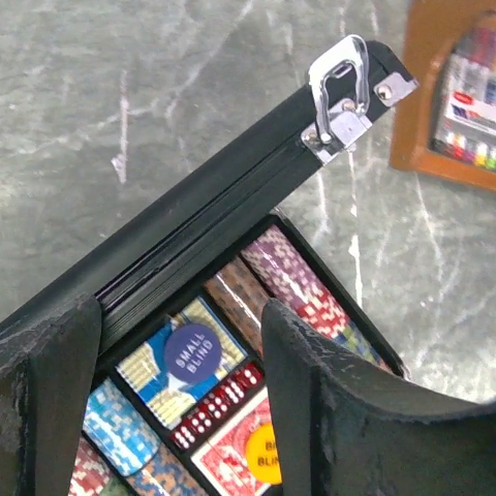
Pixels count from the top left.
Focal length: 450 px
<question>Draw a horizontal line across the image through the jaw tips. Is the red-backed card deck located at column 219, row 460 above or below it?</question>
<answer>Below.</answer>
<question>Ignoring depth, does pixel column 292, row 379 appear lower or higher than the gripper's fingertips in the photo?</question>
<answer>Lower.</answer>
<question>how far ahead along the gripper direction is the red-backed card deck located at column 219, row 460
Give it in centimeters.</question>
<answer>2 centimeters.</answer>
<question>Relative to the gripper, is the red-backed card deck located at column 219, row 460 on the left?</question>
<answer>No.</answer>
